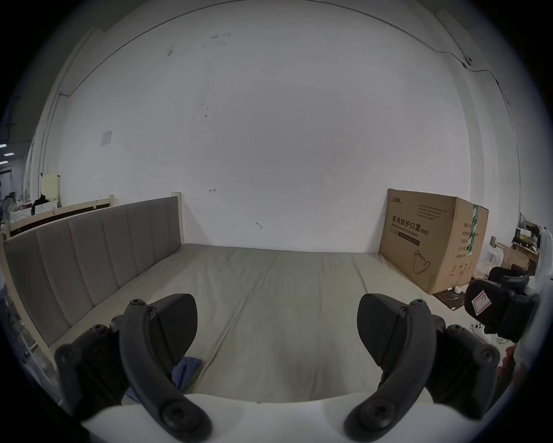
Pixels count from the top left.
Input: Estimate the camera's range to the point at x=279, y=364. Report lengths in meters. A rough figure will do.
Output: 0.32 meters or so.
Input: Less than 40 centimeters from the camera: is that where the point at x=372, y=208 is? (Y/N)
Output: N
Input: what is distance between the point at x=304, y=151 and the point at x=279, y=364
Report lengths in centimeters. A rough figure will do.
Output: Looks like 108 centimeters.
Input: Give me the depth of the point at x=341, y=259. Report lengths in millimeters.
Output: Around 998 millimeters.
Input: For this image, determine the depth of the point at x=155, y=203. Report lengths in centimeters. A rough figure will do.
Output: The depth is 78 centimeters.
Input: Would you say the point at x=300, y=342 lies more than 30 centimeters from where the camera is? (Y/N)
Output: Y
